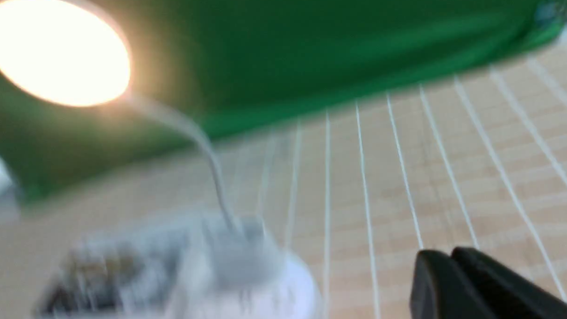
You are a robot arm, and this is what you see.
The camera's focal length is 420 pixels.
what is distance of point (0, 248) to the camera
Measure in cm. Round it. 72
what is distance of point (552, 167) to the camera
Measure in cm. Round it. 44
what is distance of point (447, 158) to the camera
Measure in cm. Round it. 51
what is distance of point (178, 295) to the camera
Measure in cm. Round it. 46
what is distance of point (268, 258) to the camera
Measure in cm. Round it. 40
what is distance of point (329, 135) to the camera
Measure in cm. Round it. 65
